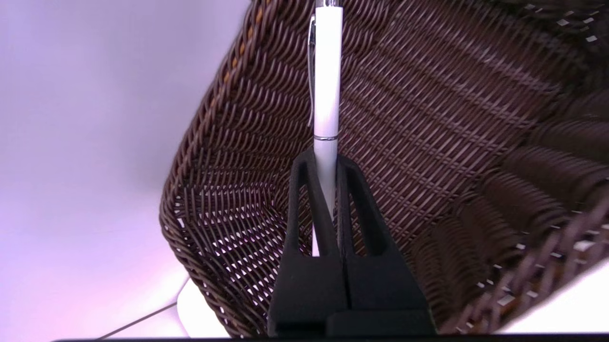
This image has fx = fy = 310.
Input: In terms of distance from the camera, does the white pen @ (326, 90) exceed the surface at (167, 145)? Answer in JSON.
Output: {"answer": false}
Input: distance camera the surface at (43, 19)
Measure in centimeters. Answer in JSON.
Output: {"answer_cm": 12.7}
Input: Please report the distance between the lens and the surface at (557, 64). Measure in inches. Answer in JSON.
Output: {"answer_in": 7.0}
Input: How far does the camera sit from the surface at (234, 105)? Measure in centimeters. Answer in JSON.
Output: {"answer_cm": 20.8}
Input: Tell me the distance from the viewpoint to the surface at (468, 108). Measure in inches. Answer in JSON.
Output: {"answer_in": 8.1}
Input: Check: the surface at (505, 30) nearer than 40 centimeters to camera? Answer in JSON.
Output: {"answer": true}
